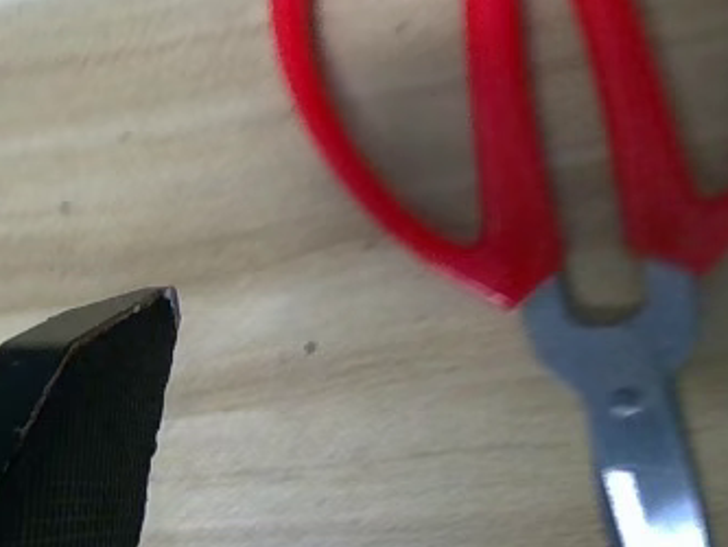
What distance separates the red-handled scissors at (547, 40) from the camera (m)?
around 0.150 meters

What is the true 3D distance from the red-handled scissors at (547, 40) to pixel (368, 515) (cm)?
around 8.9 centimeters

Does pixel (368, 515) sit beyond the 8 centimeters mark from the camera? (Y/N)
Y

